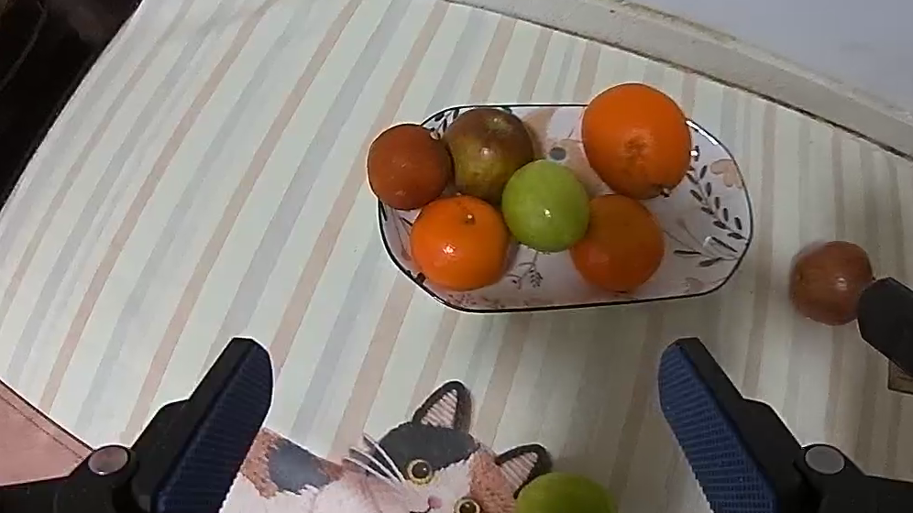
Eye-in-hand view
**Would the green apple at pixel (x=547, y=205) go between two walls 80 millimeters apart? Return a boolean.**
true

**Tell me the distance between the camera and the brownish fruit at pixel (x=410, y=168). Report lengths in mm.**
roughly 343 millimeters

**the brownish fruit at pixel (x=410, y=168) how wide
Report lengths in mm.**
roughly 53 millimeters

